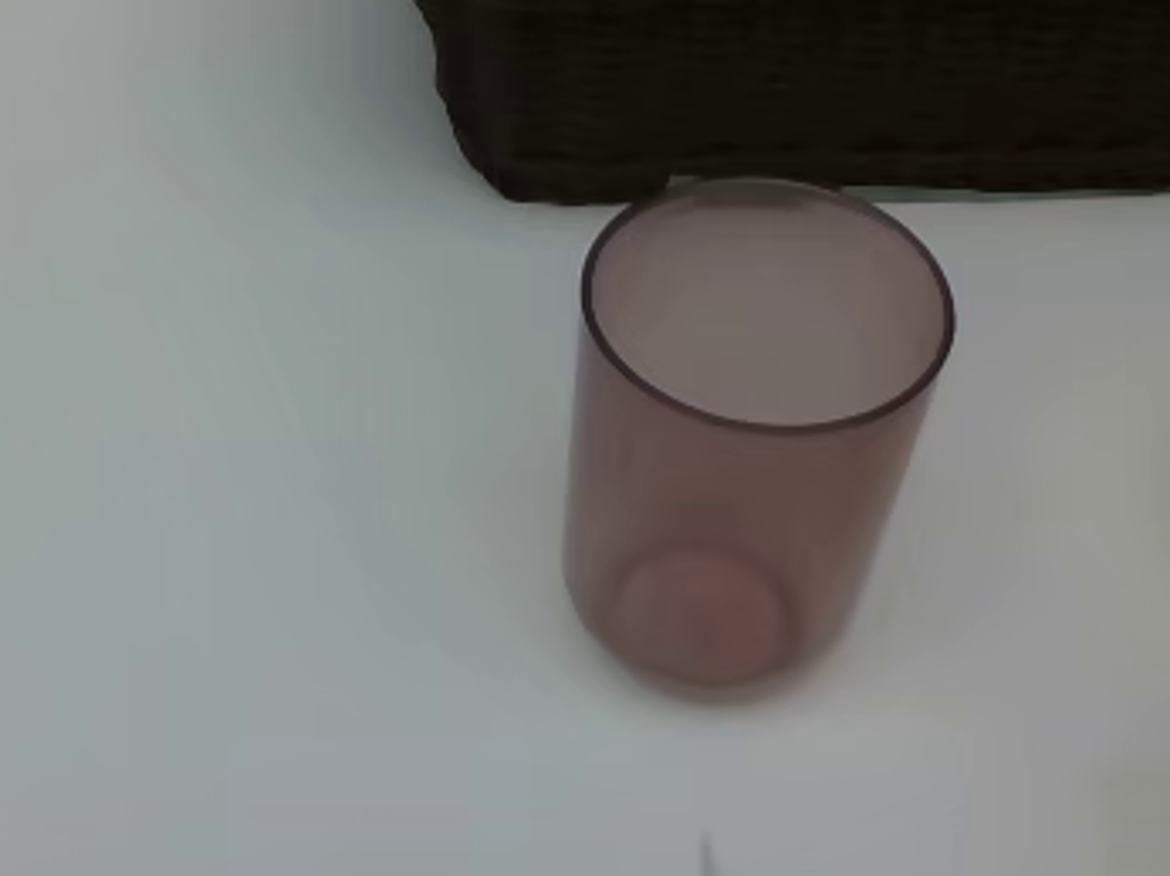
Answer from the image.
The translucent pink cup at <769, 323> is approximately 6.4 centimeters in width.
The longest side of the translucent pink cup at <769, 323> is approximately 10.4 centimeters.
